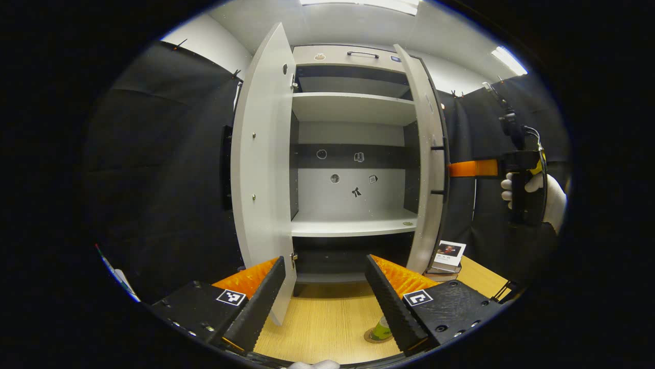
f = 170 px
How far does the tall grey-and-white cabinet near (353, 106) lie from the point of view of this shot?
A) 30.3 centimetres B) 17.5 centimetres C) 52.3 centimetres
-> C
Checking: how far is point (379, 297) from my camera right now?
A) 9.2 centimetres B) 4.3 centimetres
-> A
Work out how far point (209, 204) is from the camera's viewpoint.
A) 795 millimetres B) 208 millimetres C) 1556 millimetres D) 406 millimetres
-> A
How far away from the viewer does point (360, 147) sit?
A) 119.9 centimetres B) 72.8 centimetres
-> B
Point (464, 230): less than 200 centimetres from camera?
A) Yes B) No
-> A
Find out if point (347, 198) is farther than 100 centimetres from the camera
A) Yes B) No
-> B
